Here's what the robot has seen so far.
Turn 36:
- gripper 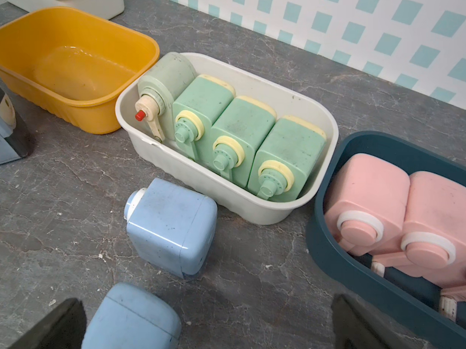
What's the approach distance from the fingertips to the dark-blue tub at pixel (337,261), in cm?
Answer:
10.2 centimetres
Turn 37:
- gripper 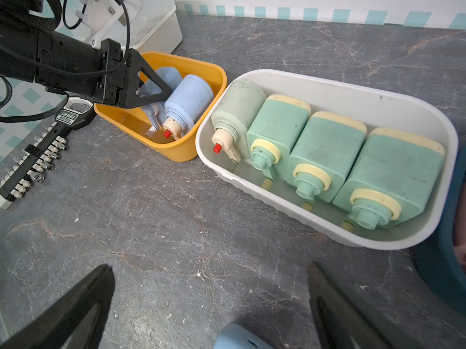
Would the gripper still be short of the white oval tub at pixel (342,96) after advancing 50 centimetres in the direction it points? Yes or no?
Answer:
no
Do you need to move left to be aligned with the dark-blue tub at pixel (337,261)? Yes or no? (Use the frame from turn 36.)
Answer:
no
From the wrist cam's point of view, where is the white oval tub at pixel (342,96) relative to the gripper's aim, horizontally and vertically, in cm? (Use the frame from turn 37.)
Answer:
right: 16.8 centimetres and up: 5.2 centimetres
